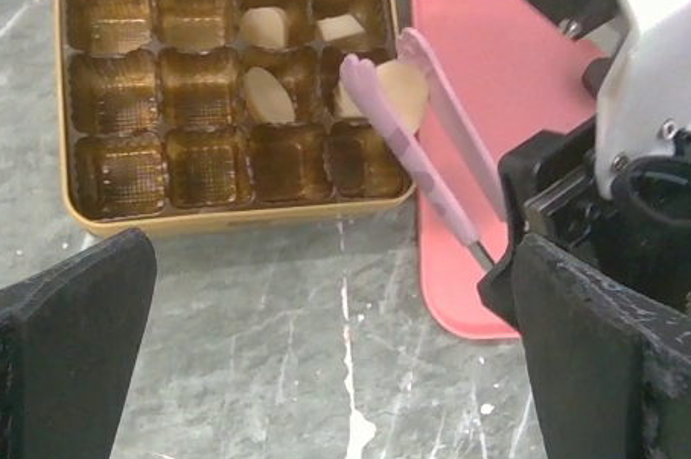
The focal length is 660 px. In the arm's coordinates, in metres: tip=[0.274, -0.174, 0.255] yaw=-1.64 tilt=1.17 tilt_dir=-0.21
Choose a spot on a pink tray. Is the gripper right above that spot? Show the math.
Pink tray: at (513, 66)
Spot straight below the gripper: (212, 298)
Gap right in the image ~ 0.192 m
Gap up in the image ~ 0.162 m
Image right, in the arm's axes = (cos(yaw), sin(yaw)) = (cos(-1.64), sin(-1.64)) = (-0.069, -0.998)
Image up, in the arm's axes = (-sin(yaw), cos(yaw)) = (0.998, -0.069)
Move = gap right * image right + gap up * image up = 0.192 * (-0.069, -0.998) + 0.162 * (0.998, -0.069) = (0.148, -0.203) m
Target = tip + move = (0.274, -0.174) + (0.148, -0.203) = (0.422, -0.377) m
Distance to move = sqrt(0.148**2 + (-0.203)**2) = 0.251 m
Lined up (within 0.02 m)? 0.251 >= 0.02, so no
